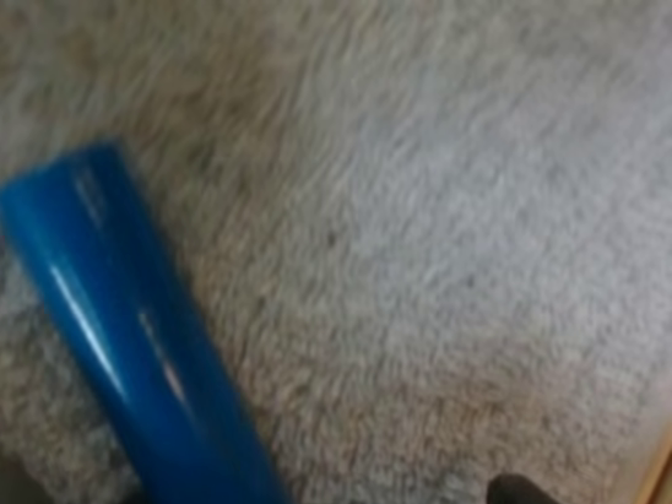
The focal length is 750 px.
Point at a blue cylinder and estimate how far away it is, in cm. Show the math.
Pixel: (74, 217)
Endpoints: (100, 403), (214, 348)
Span in the image = √((214 − 100)² + (403 − 348)²) = 127 px
Actual span ≈ 1.6 cm
Distance = focal length × actual span / span in the image = 750 × 1.6 / 127 = 9.4 cm
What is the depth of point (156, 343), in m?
0.092
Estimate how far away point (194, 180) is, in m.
0.099
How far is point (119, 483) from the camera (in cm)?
10.3
